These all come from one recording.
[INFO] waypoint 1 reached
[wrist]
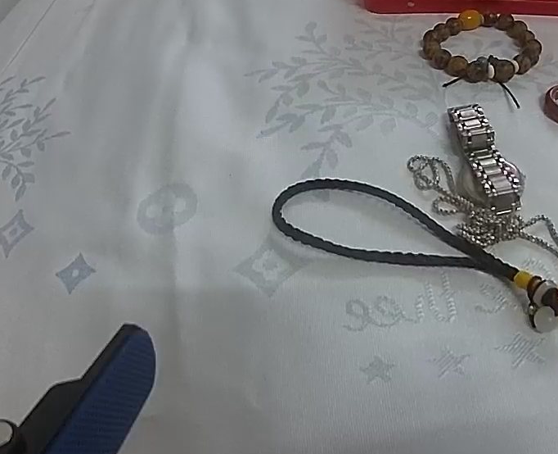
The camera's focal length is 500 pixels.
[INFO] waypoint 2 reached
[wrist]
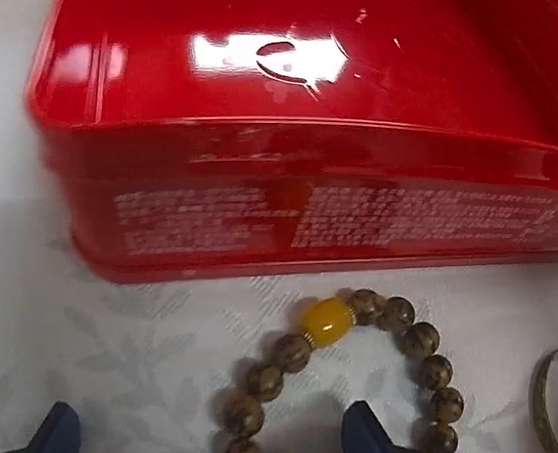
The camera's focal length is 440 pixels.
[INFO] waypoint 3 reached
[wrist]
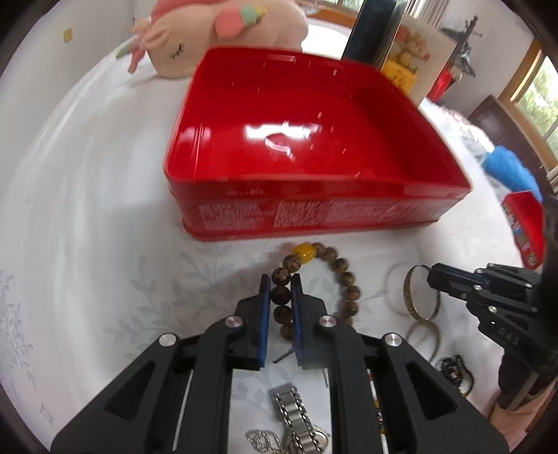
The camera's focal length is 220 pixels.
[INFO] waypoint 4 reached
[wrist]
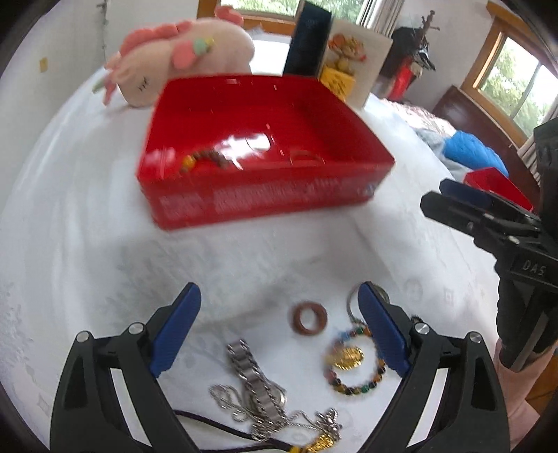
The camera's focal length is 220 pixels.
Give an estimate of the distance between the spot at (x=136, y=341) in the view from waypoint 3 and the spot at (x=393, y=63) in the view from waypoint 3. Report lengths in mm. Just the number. 489
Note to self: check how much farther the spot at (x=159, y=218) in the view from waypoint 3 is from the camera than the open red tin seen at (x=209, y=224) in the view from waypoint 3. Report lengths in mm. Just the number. 24
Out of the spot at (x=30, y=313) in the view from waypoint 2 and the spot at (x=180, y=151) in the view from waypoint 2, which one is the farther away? spot at (x=30, y=313) in the view from waypoint 2
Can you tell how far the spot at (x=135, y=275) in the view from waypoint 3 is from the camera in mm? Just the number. 128
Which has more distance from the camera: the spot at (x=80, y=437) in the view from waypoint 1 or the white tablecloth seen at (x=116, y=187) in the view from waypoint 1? white tablecloth seen at (x=116, y=187) in the view from waypoint 1
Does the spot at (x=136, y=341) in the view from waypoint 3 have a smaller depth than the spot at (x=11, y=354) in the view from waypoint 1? yes
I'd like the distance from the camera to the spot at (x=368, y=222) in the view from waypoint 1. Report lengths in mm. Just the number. 225
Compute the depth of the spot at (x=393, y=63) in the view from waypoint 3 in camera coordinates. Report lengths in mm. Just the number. 248
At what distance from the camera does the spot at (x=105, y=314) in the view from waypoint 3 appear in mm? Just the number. 110
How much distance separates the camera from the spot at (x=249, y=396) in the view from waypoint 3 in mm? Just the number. 107
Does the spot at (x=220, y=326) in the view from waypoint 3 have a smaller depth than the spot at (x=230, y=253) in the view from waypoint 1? yes
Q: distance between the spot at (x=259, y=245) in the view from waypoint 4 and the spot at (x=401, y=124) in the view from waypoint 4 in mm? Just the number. 512
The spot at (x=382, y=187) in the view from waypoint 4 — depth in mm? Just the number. 277
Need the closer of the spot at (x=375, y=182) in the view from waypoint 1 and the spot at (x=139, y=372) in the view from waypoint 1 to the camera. spot at (x=139, y=372) in the view from waypoint 1
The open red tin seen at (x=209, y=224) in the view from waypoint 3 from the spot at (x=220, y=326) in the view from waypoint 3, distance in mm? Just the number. 68
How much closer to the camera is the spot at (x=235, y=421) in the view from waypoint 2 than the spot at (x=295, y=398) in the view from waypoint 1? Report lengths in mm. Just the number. 77
